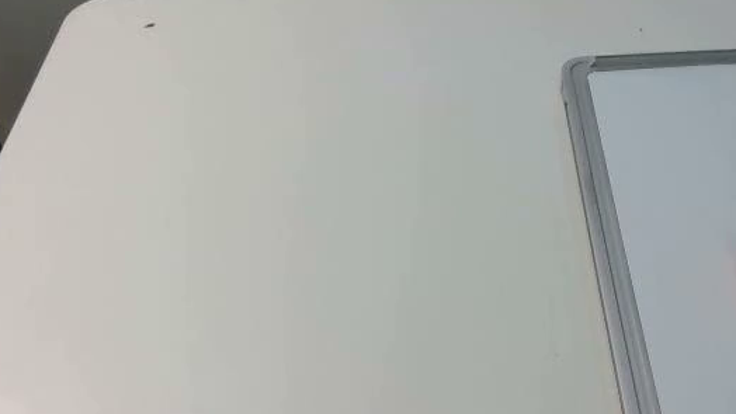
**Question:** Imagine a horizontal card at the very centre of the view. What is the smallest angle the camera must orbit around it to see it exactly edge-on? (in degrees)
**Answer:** 43°

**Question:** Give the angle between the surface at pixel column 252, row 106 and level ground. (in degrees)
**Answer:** 0°

